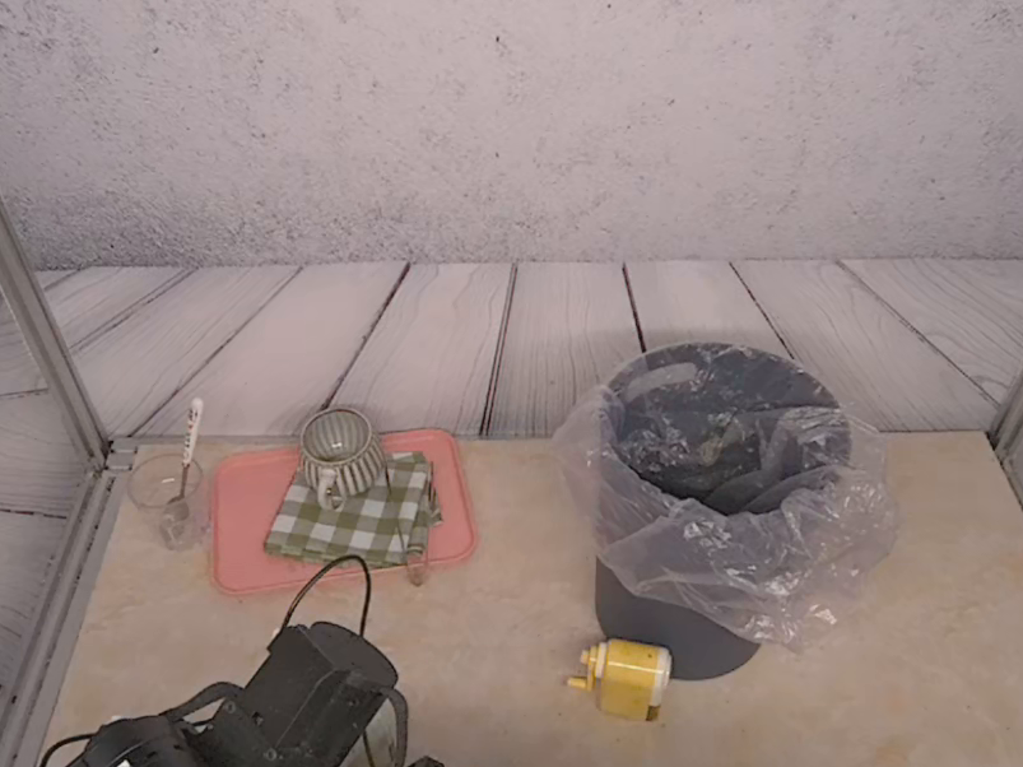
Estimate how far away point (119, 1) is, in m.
0.869
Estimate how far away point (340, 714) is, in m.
0.502
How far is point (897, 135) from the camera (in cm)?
97.1
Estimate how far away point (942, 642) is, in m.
1.045
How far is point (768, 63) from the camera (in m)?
0.914
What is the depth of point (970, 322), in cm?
114.4
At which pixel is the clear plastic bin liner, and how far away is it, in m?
(726, 473), 0.991 m
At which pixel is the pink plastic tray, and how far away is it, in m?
(250, 484), 1.188 m
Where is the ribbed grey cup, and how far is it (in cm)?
(343, 461), 111.2 cm
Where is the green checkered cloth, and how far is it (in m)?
(394, 521), 1.127 m
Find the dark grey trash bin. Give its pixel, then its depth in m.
(719, 465), 0.974 m
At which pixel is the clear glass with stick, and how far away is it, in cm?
(171, 483), 112.6 cm
